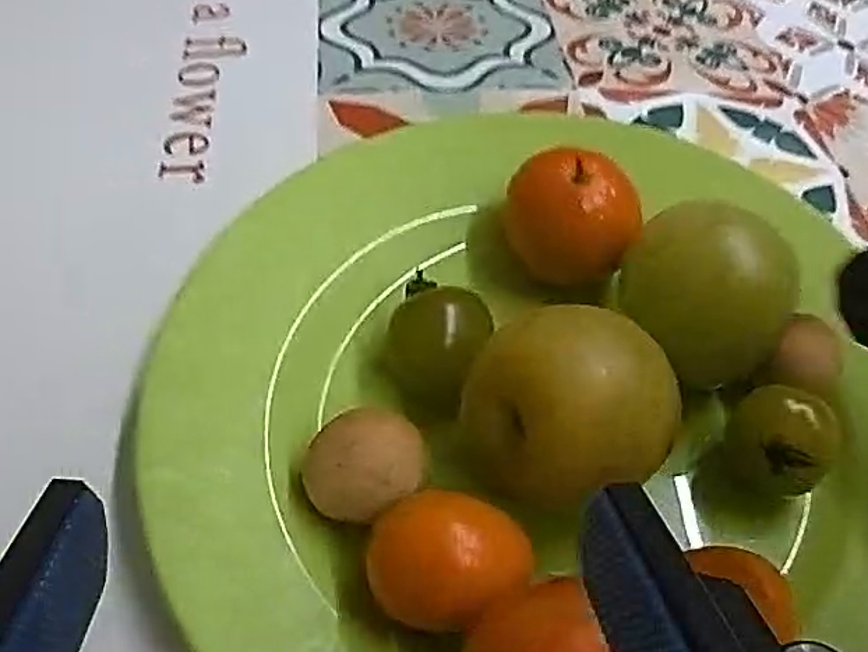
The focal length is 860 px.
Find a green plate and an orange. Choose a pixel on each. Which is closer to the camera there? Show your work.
Green plate: pixel (271, 337), depth ≈ 22.6 cm
Orange: pixel (441, 550), depth ≈ 16.8 cm
Depths: 16.8 < 22.6
Answer: orange
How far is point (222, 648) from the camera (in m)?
0.166
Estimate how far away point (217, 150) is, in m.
0.300
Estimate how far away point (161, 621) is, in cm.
19.0
